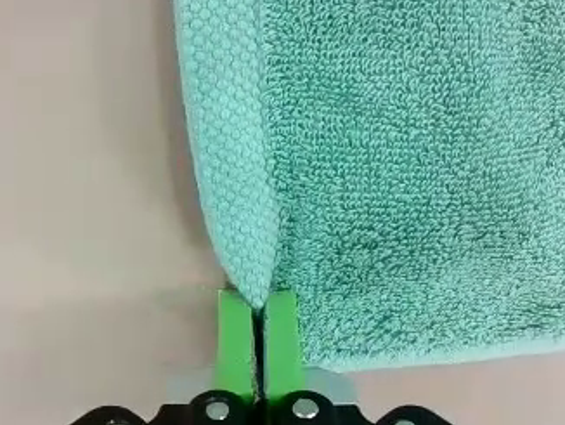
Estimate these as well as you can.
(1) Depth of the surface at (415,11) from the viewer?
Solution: ~0.122 m
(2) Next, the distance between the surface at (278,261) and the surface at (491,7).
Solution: ~0.074 m
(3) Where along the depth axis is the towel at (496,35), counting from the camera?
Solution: ~0.130 m
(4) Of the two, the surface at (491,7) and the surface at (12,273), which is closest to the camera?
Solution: The surface at (491,7)
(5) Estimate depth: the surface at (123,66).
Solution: ~0.129 m
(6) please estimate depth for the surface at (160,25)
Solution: ~0.126 m
